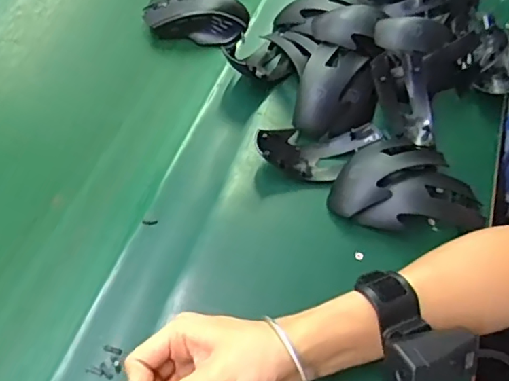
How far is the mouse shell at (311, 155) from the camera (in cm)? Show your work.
Edge pixels: (255, 144), (382, 136)
Real span ≈ 12.2 cm
Apparent span = √((382 - 255)² + (144 - 136)²) = 127 px
Focal length ≈ 540 px
Distance from the camera = focal length · real span / apparent span = 540 · 12.2 / 127 = 51.9 cm
